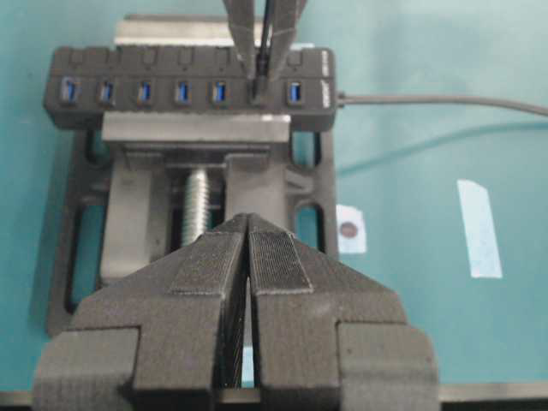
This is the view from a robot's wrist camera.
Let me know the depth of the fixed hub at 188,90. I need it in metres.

approx. 0.300 metres

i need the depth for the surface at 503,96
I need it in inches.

approx. 14.8 inches

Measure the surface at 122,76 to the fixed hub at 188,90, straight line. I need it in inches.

approx. 1.5 inches

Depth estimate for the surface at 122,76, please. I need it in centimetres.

approx. 30.3 centimetres

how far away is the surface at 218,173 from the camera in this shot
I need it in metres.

approx. 0.305 metres

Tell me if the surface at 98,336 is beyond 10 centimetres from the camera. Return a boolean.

false

